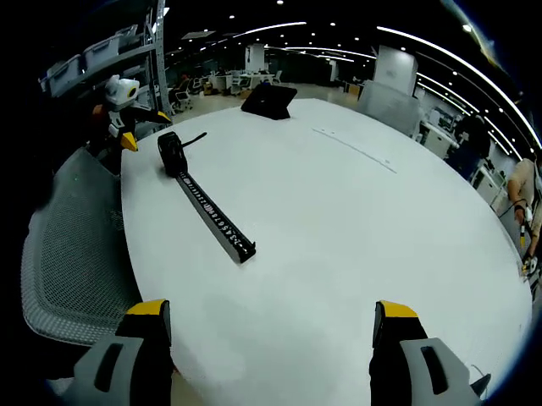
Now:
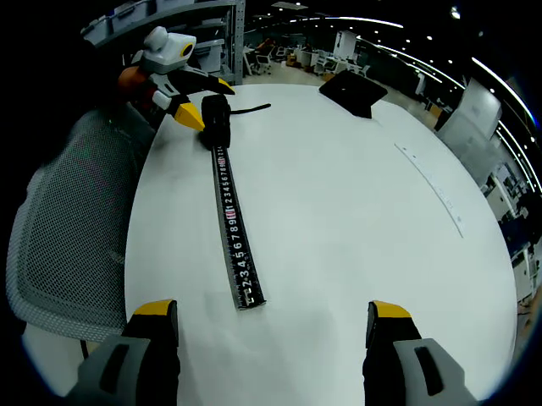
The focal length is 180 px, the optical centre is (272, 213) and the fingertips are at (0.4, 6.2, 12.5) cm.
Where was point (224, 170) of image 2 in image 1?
[192, 185]
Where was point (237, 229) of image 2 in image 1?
[228, 227]
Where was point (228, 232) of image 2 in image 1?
[222, 231]
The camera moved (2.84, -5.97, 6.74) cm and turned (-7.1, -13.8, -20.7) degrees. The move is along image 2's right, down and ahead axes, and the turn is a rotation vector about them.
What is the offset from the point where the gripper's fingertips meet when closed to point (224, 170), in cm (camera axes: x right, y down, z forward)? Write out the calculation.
In image 1: (192, 185)
Lens distortion: too large to triangulate
Depth ≈ 24.0 cm
Right of the camera ≈ -6.7 cm
Down from the camera ≈ -6.1 cm
From the fingertips = (right, down, depth) − fingertips = (-6.7, -6.1, 24.0) − (0.4, 6.2, 12.5) = (-7.1, -12.3, 11.5) cm
Between the fingers? no
